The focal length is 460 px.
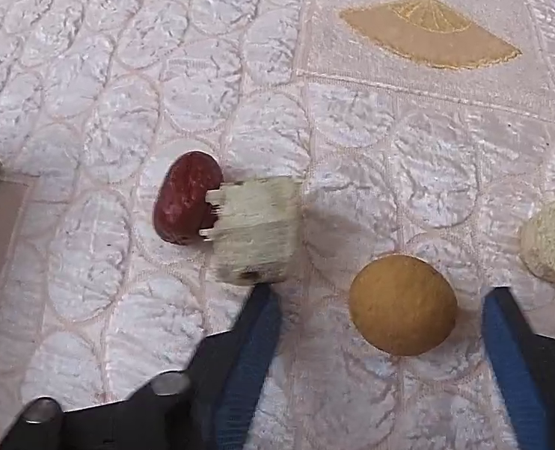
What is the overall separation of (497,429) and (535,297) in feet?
0.14

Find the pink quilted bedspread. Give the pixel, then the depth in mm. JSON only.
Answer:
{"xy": [159, 12], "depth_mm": 179}

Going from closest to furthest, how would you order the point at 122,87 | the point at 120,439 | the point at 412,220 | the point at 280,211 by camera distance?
the point at 120,439 < the point at 280,211 < the point at 412,220 < the point at 122,87

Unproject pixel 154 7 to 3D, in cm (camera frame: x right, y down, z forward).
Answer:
(-5.7, -9.1, 18.0)

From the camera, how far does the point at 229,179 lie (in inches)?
5.75

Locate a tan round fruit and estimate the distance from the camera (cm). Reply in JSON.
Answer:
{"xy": [403, 302], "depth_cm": 10.7}

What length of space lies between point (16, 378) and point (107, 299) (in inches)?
1.69

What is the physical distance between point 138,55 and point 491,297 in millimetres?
153

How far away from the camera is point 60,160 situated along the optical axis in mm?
153

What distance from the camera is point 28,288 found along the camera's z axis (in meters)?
0.14

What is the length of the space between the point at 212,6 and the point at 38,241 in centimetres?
11.6

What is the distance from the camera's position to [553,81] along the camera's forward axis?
0.16m

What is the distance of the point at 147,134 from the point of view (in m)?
0.15

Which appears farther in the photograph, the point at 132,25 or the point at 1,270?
the point at 132,25

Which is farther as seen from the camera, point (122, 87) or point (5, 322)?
point (122, 87)

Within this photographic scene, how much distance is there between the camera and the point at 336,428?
0.12 metres

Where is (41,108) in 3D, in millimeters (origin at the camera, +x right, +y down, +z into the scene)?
(-96, -43, 163)

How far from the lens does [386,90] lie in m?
0.16

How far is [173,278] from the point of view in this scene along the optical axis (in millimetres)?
134
